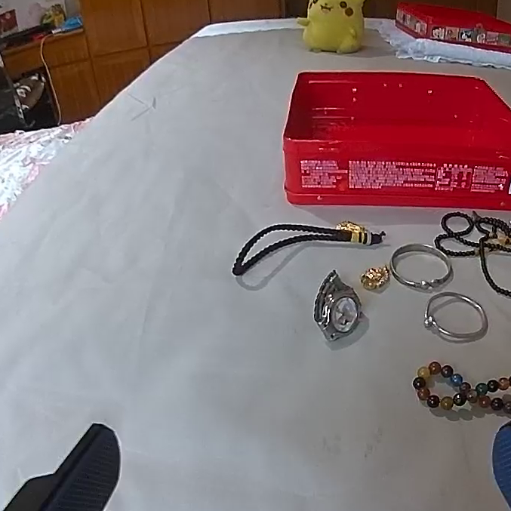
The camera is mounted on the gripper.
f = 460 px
Which way, left or right, should you tell someone standing in front of the camera and facing it to turn so the gold charm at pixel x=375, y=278 is straight ahead?
left
For a loop over y counting up from 0 in top-left-origin pixel coordinates, which is reached first, the watch or the yellow plush toy?
the yellow plush toy
With one ping from a sonar on the camera, would it pick up the echo off the gold charm before the one off the yellow plush toy?
yes
In which direction, left or right, would the gold charm travel across the frame if it were taken away from the middle?
right
